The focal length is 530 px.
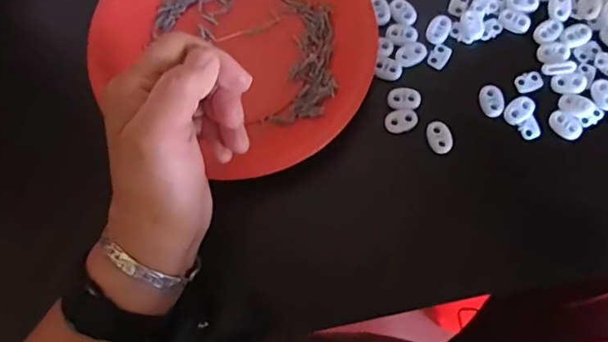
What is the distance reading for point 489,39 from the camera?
38.9cm

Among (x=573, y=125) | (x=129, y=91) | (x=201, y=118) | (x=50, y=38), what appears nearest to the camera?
(x=129, y=91)

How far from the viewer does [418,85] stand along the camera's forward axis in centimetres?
38.3

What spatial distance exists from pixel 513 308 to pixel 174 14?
1.156 ft

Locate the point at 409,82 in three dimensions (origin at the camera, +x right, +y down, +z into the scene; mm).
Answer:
(76, -63, 383)

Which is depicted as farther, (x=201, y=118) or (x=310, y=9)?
(x=310, y=9)

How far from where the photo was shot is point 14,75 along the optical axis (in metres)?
0.417

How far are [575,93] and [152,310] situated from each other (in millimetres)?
311

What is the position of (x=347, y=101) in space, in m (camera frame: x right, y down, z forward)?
(0.030, -0.047, 0.361)

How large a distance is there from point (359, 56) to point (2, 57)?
0.891 feet

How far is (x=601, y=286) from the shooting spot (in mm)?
407

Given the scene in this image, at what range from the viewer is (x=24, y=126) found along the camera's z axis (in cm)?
42.6

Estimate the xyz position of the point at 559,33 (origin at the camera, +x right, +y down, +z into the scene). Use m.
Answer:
(0.184, -0.099, 0.384)

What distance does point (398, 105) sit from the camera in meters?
0.374

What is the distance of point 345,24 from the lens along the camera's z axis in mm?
380

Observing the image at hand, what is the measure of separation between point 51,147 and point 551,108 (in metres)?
0.394

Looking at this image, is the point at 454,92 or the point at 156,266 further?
the point at 454,92

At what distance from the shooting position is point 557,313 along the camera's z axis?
42.1 cm

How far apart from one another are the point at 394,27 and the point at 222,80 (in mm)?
164

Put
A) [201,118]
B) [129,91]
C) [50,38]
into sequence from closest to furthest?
1. [129,91]
2. [201,118]
3. [50,38]

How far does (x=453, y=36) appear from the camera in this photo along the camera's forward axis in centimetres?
39.1

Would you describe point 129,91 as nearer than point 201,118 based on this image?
Yes

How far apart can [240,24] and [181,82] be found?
0.162 m
